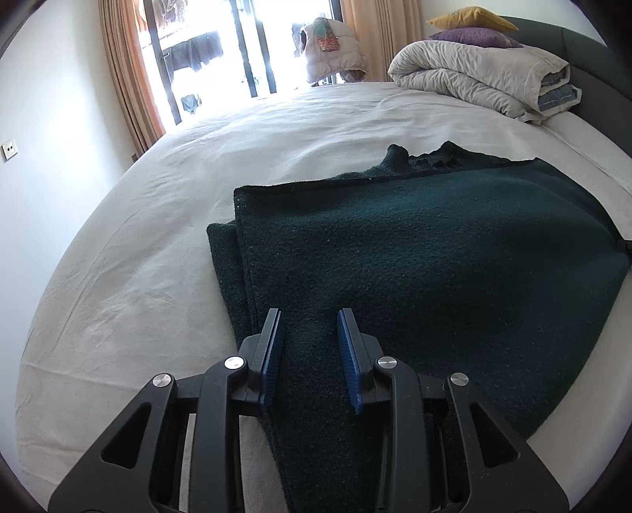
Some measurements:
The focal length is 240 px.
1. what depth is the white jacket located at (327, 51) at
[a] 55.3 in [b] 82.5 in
[a] 55.3 in
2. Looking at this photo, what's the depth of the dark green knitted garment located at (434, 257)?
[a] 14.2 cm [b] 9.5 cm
[a] 14.2 cm
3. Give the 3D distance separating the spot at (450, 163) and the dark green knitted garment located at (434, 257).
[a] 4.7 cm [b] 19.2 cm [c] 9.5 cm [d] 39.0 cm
[b] 19.2 cm
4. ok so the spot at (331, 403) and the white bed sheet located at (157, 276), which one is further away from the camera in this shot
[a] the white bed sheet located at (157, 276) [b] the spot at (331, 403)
[a] the white bed sheet located at (157, 276)
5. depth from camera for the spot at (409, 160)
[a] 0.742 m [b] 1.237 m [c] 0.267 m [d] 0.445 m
[c] 0.267 m
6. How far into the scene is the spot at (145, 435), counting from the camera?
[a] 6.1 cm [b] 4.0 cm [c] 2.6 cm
[b] 4.0 cm
